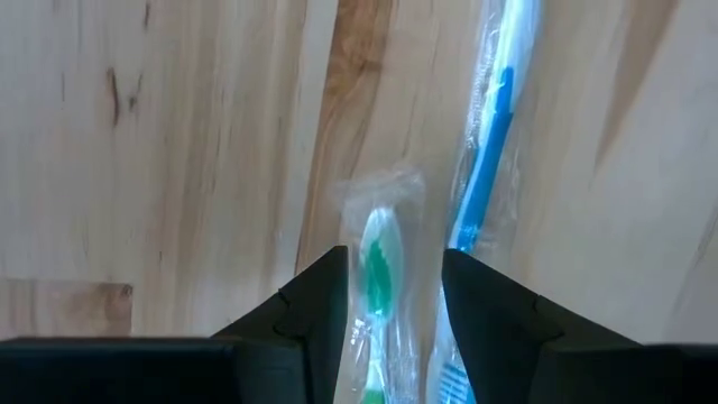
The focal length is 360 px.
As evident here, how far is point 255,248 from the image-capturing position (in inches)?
4.30

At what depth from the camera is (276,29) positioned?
9.6cm

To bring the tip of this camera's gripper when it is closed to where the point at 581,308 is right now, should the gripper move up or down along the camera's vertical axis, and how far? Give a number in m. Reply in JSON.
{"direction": "down", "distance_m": 0.027}

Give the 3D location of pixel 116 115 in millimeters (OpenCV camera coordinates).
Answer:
(-61, -22, 90)

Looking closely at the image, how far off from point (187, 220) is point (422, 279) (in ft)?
0.26

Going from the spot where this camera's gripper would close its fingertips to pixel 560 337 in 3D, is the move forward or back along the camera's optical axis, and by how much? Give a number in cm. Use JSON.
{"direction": "back", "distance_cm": 5.2}

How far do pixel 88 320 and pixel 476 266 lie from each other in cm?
10.6

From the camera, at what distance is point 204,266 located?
0.348 ft

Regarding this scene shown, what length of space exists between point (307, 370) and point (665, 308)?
199mm

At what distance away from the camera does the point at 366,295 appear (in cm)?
12.3

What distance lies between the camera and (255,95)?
99 mm

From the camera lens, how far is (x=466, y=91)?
11.6 centimetres

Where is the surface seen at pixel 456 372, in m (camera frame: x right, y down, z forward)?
(0.037, 0.065, 0.140)

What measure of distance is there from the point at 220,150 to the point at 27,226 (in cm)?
5.0

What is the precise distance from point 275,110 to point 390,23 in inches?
1.65

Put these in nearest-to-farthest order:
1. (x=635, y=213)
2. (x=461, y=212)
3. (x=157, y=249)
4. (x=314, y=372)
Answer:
(x=314, y=372)
(x=157, y=249)
(x=461, y=212)
(x=635, y=213)

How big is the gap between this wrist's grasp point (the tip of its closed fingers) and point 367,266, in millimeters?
14

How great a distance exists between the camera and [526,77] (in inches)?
4.80

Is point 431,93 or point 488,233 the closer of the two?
point 431,93

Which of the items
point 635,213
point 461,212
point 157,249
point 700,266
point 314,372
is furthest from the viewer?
point 700,266

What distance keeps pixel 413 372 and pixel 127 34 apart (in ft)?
0.46

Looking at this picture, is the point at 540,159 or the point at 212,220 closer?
the point at 212,220

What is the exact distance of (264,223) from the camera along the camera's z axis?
108mm

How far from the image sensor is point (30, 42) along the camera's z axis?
8.2cm

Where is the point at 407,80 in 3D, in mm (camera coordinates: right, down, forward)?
(14, -38, 110)

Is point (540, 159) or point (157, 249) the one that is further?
point (540, 159)

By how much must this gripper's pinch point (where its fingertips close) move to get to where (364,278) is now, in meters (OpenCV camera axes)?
(-0.009, 0.006, 0.012)
